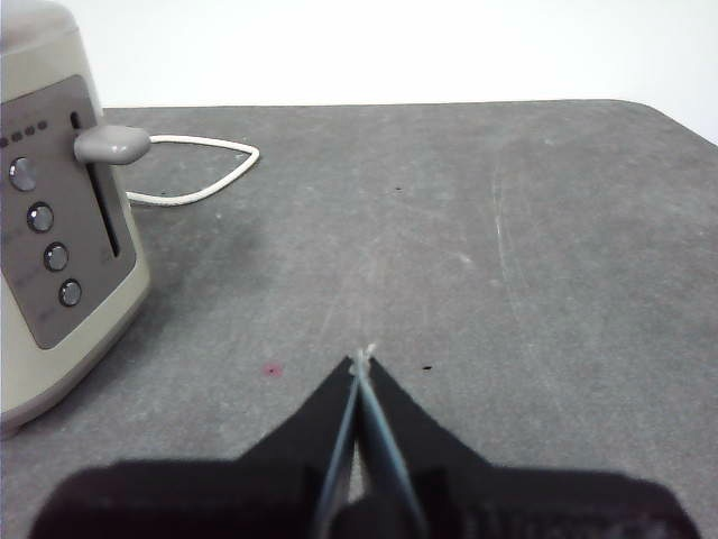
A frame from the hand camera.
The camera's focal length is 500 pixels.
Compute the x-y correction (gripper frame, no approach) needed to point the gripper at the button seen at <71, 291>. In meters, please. It's 0.146 m to the left and 0.029 m down in the gripper's frame.
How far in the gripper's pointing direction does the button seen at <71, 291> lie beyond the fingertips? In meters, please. 0.115 m along the approach axis.
